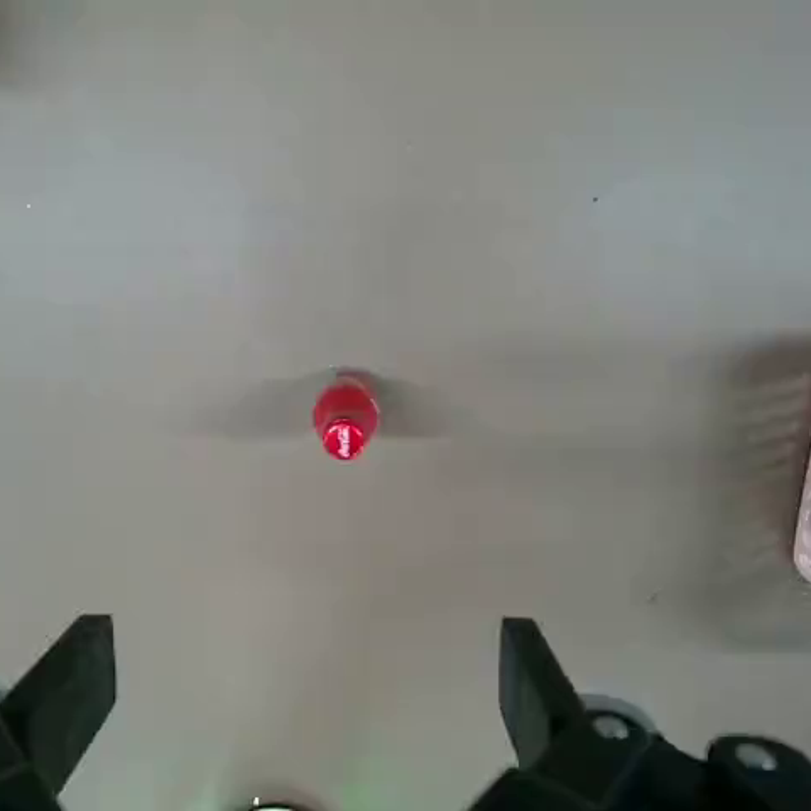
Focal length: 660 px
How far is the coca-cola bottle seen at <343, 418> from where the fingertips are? 31.5 cm
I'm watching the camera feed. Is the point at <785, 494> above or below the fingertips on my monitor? above
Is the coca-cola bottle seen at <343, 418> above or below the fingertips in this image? above
